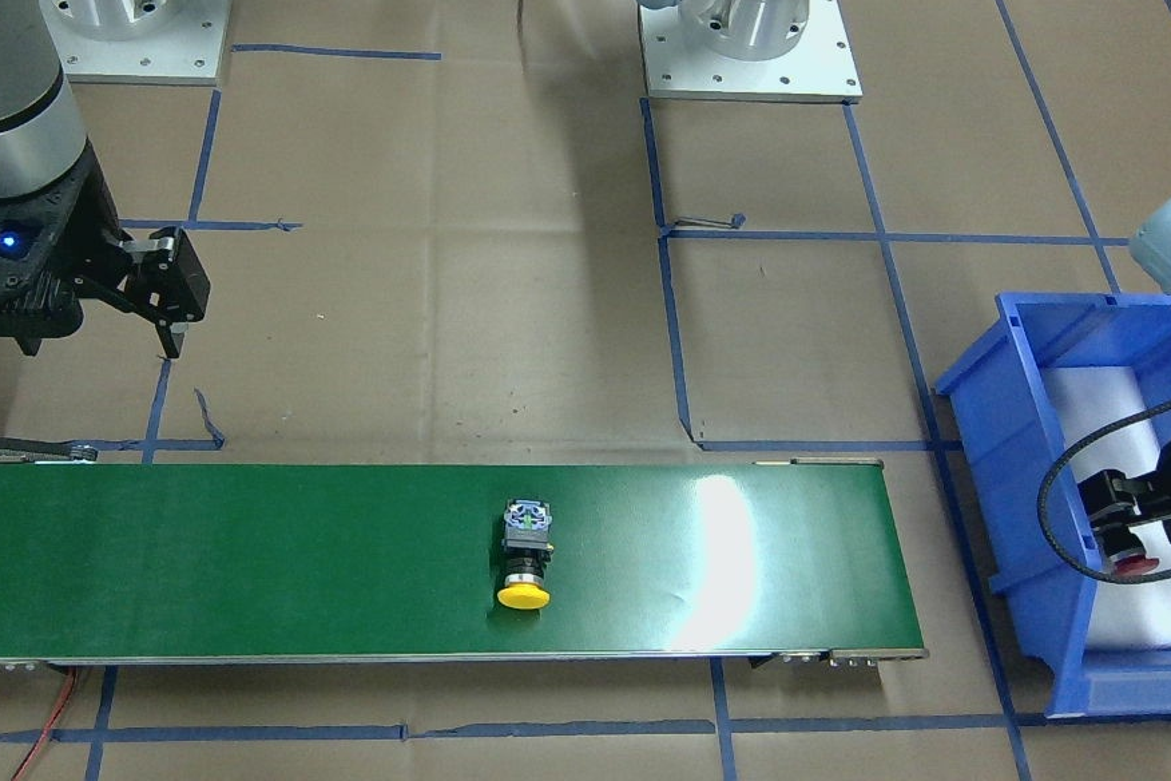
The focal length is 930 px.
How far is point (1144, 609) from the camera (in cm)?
78.1
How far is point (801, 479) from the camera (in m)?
0.781
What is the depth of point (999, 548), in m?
0.814
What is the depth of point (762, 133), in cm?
105.7
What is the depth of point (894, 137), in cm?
107.1
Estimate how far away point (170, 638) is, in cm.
69.4
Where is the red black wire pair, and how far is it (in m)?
(72, 677), 0.736 m
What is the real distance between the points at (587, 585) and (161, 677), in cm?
34.6
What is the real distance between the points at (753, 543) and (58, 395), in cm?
63.4
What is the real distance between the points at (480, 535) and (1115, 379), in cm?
62.3
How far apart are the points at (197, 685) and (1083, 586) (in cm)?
68.8
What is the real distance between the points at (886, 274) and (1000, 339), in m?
0.187
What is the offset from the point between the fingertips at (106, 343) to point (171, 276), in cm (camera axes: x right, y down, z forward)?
6.9, -4.2, -7.2
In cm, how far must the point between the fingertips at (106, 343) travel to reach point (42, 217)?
17.1
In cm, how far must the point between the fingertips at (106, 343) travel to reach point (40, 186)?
17.5
